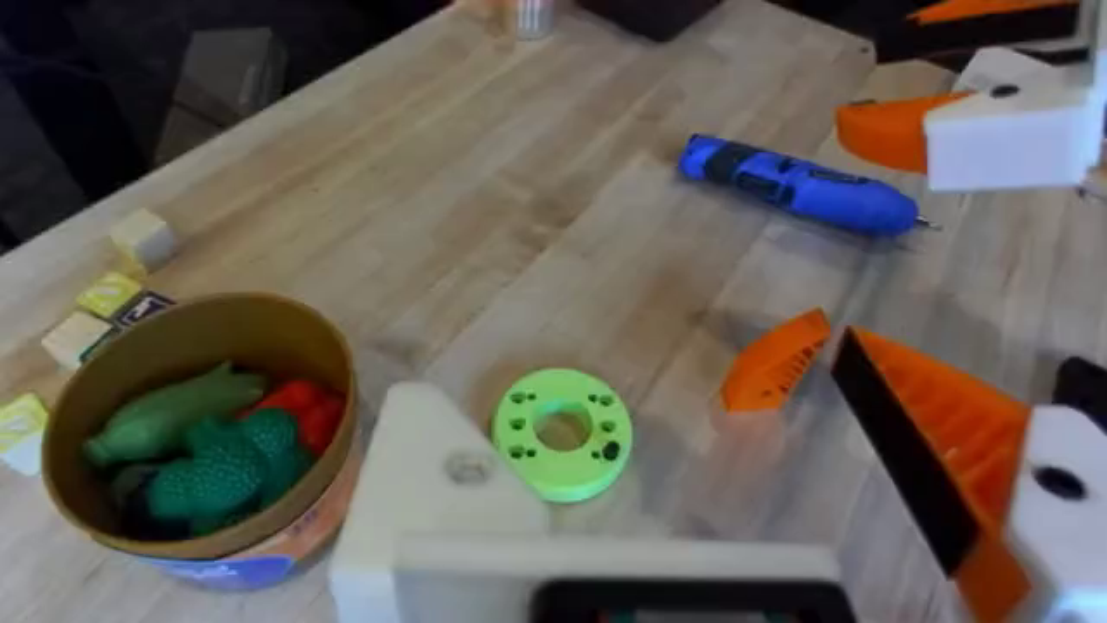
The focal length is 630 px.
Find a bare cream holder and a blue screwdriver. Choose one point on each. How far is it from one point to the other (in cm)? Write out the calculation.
Bare cream holder: at (433, 502), depth ≈ 10.1 cm
Blue screwdriver: at (796, 182), depth ≈ 54.9 cm
Difference across the image ≈ 27.7 cm
Depth difference = 54.9 - 10.1 = 44.8 cm
Distance = √(difference across the image² + depth difference²) = √(27.7² + 44.8²) = 52.7 cm
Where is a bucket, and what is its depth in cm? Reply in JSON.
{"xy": [191, 431], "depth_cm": 30.9}
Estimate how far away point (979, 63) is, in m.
0.67
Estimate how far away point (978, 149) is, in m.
0.25
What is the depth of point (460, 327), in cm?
47.1
